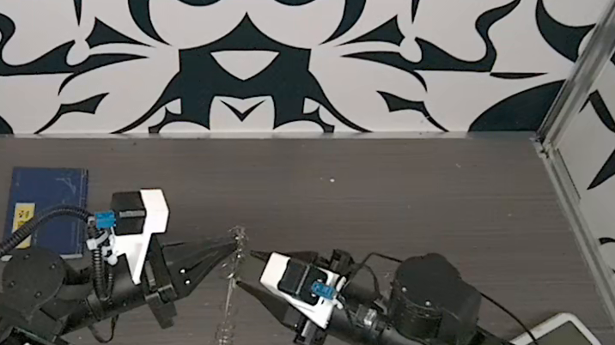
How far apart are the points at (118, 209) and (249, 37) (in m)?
0.633
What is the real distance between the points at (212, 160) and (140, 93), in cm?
18.8
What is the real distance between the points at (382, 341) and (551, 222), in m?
0.701
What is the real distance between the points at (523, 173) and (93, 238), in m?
0.949
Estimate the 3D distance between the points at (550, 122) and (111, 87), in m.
0.830
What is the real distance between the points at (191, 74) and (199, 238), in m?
0.580
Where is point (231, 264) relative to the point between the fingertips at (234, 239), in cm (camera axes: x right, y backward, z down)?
-0.3, -0.3, 2.6
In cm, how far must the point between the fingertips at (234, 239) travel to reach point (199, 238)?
3.7
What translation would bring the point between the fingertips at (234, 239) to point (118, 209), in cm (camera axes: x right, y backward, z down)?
-10.3, 9.8, -3.2
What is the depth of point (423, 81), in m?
1.187
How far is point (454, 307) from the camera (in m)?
0.522
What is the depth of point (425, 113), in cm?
124.2
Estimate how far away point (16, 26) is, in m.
1.088
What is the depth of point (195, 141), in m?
1.242
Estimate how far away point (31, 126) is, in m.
1.267
